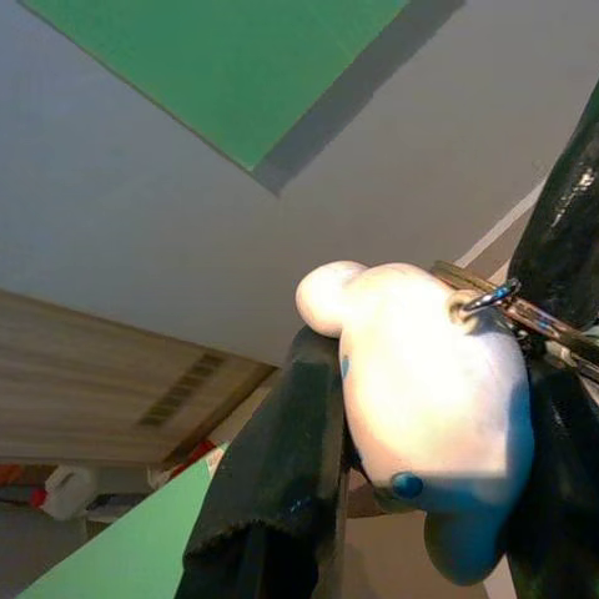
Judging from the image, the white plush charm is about 4.2 centimeters long.
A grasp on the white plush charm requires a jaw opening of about 2.5 centimeters.
